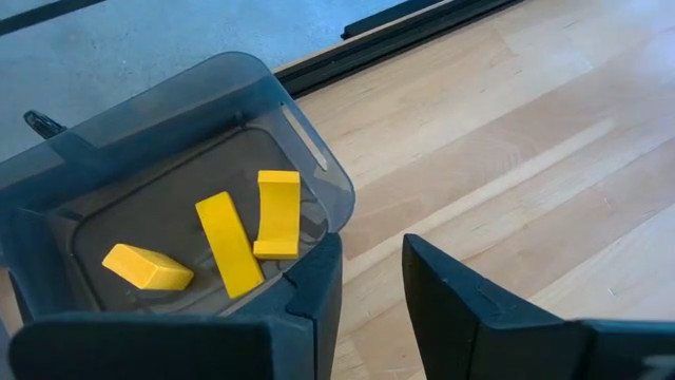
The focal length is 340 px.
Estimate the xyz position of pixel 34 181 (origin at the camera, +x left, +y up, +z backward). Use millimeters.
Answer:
(211, 9, -233)

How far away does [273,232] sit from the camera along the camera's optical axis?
251mm

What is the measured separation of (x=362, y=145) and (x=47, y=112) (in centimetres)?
135.0

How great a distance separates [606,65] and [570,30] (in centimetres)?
5.1

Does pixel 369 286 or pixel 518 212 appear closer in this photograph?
pixel 369 286

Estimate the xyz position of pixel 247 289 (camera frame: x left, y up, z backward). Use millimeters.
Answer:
(65, -67, -238)

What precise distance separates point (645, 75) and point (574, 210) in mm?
172

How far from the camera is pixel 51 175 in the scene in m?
0.237

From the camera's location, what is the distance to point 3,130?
112.7 cm

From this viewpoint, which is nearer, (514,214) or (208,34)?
(514,214)

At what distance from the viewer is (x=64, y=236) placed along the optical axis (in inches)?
10.08

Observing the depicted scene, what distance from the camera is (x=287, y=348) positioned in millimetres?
45

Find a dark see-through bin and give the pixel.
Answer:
[307, 158]

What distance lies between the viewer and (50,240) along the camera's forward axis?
0.250m

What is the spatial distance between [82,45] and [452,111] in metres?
1.489

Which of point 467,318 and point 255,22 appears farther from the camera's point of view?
point 255,22

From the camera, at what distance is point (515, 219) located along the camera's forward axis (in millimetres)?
286

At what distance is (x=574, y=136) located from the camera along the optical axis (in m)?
0.311
